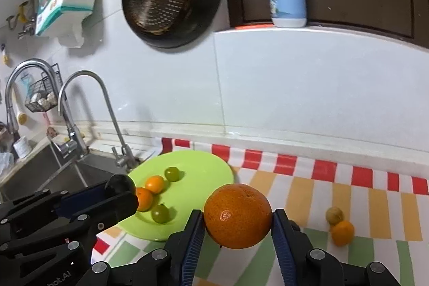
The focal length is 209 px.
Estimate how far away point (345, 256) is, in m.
0.221
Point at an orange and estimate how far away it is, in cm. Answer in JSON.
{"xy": [238, 216], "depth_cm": 10.5}
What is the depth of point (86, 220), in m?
0.095
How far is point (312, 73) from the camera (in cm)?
29.8
